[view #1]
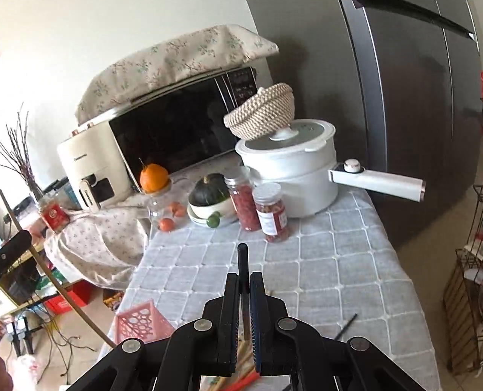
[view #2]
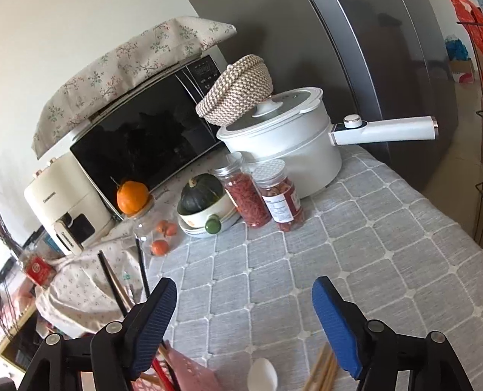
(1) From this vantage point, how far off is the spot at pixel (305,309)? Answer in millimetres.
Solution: The spot at pixel (305,309) sits about 273 millimetres away.
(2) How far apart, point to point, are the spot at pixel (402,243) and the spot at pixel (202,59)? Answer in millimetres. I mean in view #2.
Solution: Just about 617 millimetres.
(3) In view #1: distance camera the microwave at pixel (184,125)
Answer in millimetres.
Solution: The depth is 649 millimetres.
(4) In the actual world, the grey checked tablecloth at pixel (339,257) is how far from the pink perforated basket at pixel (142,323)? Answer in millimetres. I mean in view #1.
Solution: Estimated: 372 millimetres.
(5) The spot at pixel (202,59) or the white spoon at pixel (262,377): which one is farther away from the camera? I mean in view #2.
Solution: The spot at pixel (202,59) is farther.
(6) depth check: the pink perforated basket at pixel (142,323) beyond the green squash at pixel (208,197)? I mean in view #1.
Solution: no
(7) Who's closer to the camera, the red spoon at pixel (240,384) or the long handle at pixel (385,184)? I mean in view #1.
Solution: the red spoon
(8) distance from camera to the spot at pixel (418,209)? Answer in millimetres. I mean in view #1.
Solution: It's about 629 millimetres away.
